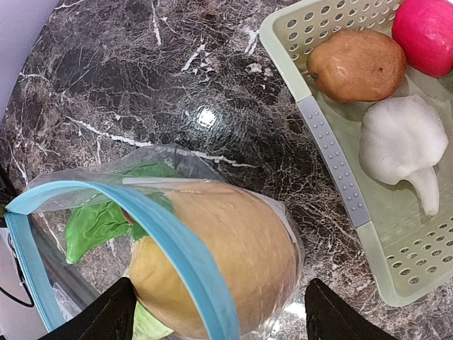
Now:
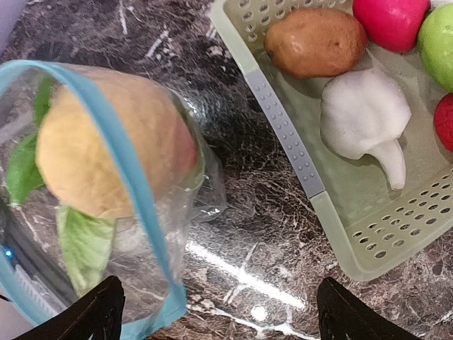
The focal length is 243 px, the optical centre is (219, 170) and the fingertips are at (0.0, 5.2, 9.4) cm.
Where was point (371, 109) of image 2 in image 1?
[410, 136]
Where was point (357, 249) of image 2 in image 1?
[393, 275]
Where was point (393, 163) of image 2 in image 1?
[428, 190]
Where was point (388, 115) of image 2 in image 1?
[427, 143]
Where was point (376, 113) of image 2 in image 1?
[416, 141]
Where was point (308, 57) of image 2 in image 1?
[353, 81]
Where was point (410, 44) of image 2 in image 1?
[447, 69]
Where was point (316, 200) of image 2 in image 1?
[362, 229]
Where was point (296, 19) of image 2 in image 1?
[341, 42]
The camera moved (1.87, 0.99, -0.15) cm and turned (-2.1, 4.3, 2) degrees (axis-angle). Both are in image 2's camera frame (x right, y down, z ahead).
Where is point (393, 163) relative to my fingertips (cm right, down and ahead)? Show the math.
Match in image 1: (428, 190)
Lens distortion: too large to triangulate
Depth by eye ≈ 15.8 cm
Right of the camera ≈ 13.7 cm
Down from the camera ≈ -0.5 cm
Offset = (right, down, depth) − fingertips = (13.7, -0.5, 15.8) − (0.0, 5.2, 9.4) = (13.7, -5.7, 6.4) cm
Between the fingers? no
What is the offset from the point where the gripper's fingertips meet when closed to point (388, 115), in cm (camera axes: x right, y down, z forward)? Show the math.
Match in image 1: (427, 143)
Lens distortion: too large to triangulate
Depth by eye ≈ 14.2 cm
Right of the camera ≈ 12.0 cm
Down from the camera ≈ -3.9 cm
Offset = (right, down, depth) − fingertips = (12.0, -3.9, 14.2) − (0.0, 5.2, 9.4) = (12.0, -9.1, 4.8) cm
Between the fingers? no
